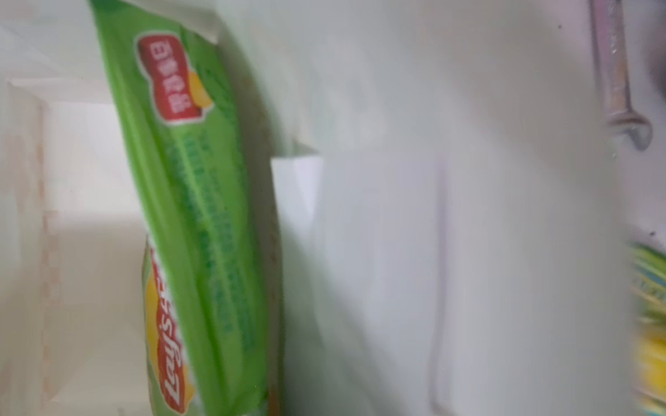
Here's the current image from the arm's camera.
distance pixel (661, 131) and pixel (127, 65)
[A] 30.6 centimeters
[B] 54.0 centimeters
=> [A]
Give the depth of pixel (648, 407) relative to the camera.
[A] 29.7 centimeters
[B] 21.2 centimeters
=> [B]
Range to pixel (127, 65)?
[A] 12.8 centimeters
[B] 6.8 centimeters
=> [B]
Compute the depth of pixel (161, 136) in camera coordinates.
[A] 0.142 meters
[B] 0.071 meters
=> [B]
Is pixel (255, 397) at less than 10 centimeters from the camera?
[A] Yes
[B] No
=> [A]
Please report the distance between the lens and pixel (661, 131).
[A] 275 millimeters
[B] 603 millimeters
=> [A]
